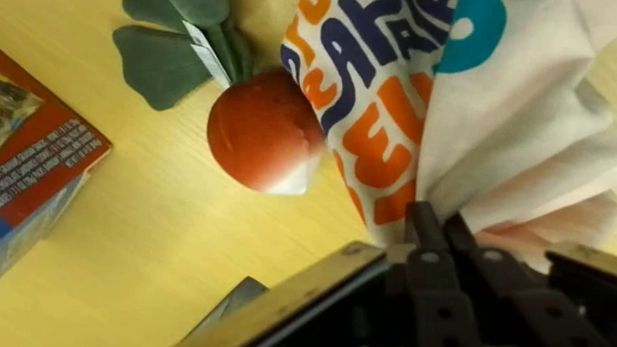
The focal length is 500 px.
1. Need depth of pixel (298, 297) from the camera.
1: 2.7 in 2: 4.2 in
2
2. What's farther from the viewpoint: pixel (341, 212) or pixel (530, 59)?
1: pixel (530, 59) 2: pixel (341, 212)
2
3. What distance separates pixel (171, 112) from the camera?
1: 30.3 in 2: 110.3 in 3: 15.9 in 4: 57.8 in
3
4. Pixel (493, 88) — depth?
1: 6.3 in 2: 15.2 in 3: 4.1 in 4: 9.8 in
1
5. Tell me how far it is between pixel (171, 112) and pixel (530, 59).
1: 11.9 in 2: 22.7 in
1
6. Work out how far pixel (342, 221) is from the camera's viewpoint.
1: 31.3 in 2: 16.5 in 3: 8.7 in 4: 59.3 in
2
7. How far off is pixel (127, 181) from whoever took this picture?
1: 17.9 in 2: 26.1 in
1
